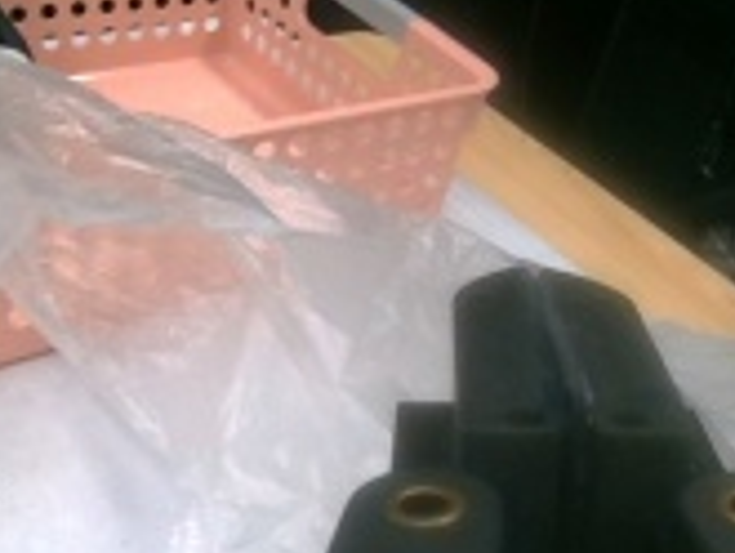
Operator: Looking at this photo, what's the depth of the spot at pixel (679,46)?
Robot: 147.0 cm
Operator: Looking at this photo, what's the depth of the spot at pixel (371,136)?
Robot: 38.3 cm
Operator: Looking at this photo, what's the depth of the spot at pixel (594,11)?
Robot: 139.0 cm
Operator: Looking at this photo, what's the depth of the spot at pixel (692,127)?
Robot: 159.9 cm
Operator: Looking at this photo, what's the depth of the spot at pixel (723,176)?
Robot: 178.0 cm
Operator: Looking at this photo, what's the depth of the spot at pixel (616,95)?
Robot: 146.8 cm
